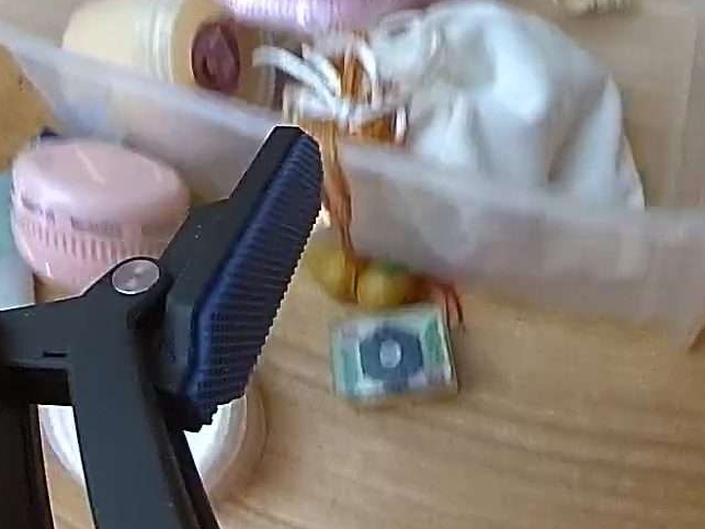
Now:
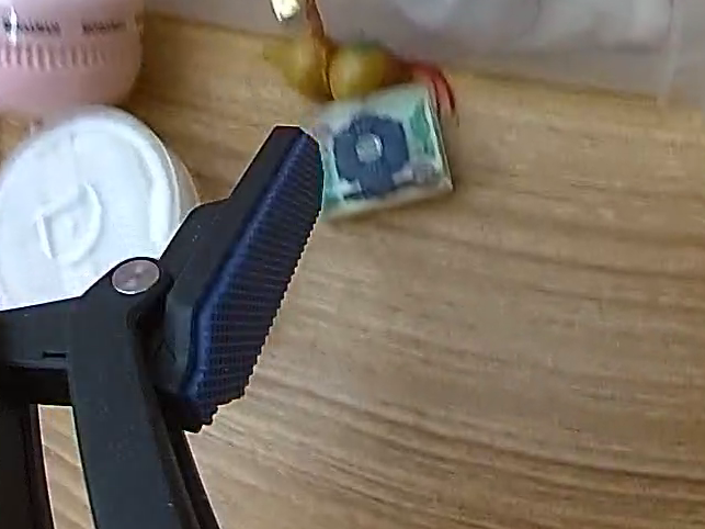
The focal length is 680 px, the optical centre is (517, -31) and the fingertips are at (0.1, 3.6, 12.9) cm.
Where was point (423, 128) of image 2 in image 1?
[436, 341]
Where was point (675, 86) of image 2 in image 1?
[649, 318]
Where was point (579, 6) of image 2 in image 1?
[574, 248]
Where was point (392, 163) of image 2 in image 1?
[409, 369]
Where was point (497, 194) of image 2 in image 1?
[494, 397]
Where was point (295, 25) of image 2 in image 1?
[329, 238]
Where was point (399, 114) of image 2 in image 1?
[416, 327]
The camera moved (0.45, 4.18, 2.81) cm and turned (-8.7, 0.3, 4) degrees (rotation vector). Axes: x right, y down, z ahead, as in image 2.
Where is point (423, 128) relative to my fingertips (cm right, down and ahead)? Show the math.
Same point in image 1: (436, 341)
Lens distortion: too large to triangulate
Estimated depth ≈ 15.4 cm
Right of the camera = (x - centre x) · depth / focal length = (423 - 517) · 15.4 / 680 = -2.1 cm
Down from the camera = (y - centre y) · depth / focal length = (128 - (-31)) · 15.4 / 680 = 3.6 cm
Offset = (right, down, depth) - fingertips = (-2.1, 3.6, 15.4) - (0.1, 3.6, 12.9) = (-2.2, 0.0, 2.5) cm
Between the fingers? no
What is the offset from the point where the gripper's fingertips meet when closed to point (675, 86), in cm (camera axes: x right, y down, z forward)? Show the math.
Same point in image 1: (649, 318)
Lens distortion: too large to triangulate
Estimated depth ≈ 15.9 cm
Right of the camera = (x - centre x) · depth / focal length = (675 - 517) · 15.9 / 680 = 3.7 cm
Down from the camera = (y - centre y) · depth / focal length = (86 - (-31)) · 15.9 / 680 = 2.7 cm
Offset = (right, down, depth) - fingertips = (3.7, 2.7, 15.9) - (0.1, 3.6, 12.9) = (3.6, -0.9, 3.0) cm
Between the fingers? no
